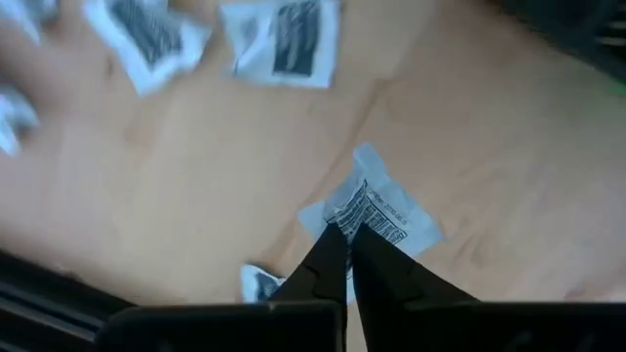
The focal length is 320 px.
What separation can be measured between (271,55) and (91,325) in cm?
20.7

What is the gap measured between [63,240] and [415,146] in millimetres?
221

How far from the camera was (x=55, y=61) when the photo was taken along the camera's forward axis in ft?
0.507

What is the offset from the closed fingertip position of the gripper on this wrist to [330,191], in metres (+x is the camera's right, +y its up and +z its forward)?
(-0.002, 0.012, 0.069)

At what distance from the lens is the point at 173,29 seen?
0.140 meters

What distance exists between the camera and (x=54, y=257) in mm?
204

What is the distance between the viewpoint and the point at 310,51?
146 mm

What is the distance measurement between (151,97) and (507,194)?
0.649 feet

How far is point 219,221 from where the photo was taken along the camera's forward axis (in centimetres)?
18.9

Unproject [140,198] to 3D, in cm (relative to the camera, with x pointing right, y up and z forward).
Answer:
(-10.3, -1.2, 18.4)

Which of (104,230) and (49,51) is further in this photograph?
(104,230)

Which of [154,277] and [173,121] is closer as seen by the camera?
[173,121]

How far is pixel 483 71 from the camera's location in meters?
0.150

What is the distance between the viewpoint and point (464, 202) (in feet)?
0.586

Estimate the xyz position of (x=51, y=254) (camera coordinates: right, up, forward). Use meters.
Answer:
(-0.171, -0.049, 0.203)

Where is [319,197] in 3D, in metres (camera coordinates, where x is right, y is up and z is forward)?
(0.002, -0.010, 0.180)

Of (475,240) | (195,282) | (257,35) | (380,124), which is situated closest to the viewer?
(257,35)

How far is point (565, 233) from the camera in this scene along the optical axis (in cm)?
18.5

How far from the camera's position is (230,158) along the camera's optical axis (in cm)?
17.2

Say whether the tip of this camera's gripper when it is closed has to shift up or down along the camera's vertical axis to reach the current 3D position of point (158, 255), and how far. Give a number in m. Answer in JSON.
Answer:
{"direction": "down", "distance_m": 0.030}

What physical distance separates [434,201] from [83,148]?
198 millimetres

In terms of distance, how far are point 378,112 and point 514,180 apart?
0.086 metres

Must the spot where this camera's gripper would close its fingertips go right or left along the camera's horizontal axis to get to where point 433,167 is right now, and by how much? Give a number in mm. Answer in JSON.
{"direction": "right", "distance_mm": 54}

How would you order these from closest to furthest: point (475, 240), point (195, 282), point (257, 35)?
1. point (257, 35)
2. point (475, 240)
3. point (195, 282)

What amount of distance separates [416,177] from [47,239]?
0.229 m

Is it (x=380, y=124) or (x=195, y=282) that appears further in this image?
(x=195, y=282)

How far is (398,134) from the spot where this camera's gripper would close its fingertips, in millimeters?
76
